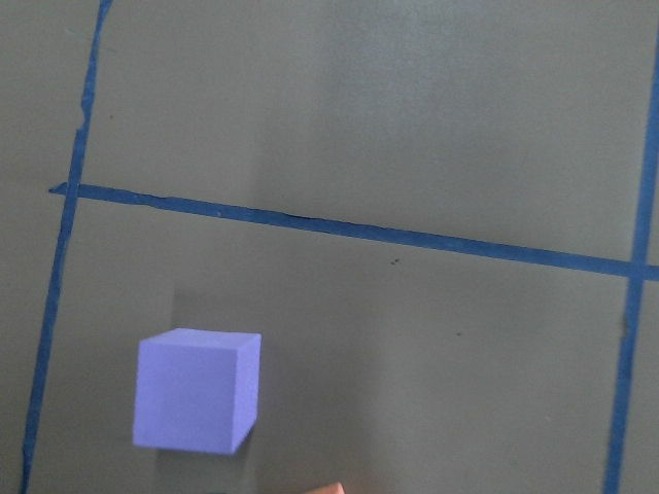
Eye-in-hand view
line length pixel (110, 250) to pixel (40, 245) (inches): 2.1
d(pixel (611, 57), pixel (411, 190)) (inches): 6.5
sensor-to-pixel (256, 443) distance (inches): 13.1
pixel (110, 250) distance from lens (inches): 13.7
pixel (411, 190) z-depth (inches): 13.1
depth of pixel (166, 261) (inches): 13.6
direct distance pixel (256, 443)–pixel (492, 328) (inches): 7.1
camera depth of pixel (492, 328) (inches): 12.8
